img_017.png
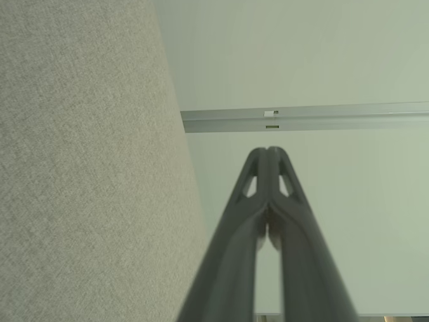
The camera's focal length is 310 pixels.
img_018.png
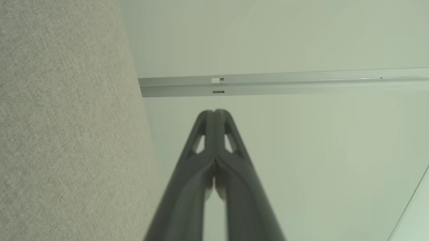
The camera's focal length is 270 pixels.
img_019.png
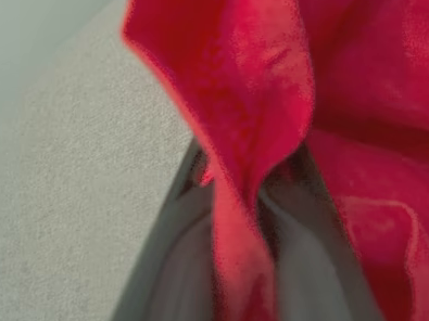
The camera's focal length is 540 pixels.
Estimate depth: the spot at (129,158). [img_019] about 0.350 metres
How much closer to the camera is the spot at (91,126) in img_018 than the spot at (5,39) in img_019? 0.646 metres
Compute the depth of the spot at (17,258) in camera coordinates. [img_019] about 0.441 metres
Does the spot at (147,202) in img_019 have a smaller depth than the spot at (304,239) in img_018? yes
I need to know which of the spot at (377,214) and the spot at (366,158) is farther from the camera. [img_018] the spot at (377,214)
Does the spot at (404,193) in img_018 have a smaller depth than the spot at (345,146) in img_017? no
